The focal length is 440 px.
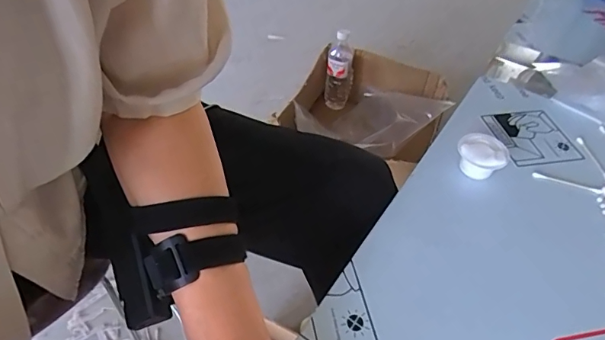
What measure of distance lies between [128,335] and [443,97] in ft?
2.979

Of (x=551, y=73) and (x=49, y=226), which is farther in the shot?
(x=551, y=73)

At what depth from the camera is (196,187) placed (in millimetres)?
318

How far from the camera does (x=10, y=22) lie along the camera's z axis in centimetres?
19.9

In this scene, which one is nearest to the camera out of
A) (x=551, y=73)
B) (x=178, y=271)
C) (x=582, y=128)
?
(x=178, y=271)

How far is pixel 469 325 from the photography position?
38.0 cm

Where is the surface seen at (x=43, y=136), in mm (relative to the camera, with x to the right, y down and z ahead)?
(-145, -19, 246)

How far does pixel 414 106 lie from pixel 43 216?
39.17 inches

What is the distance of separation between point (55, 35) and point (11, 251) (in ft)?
0.504

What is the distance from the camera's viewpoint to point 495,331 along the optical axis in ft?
1.227

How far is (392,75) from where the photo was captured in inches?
48.40

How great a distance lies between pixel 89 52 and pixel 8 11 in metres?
0.038

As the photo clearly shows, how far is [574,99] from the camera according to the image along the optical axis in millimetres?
580

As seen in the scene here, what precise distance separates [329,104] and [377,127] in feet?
0.555

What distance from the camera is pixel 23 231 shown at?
289 millimetres

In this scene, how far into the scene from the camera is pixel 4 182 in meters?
0.230

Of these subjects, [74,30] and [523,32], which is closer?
[74,30]

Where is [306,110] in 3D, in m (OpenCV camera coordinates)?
(0.011, -0.150, 1.107)

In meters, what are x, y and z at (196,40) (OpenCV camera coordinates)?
(-0.071, -0.086, 0.294)

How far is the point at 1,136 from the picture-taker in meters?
0.211

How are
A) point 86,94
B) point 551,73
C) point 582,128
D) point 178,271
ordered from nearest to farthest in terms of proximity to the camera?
point 86,94
point 178,271
point 582,128
point 551,73

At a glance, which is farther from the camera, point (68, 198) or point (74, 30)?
point (68, 198)

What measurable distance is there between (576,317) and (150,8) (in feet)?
1.357
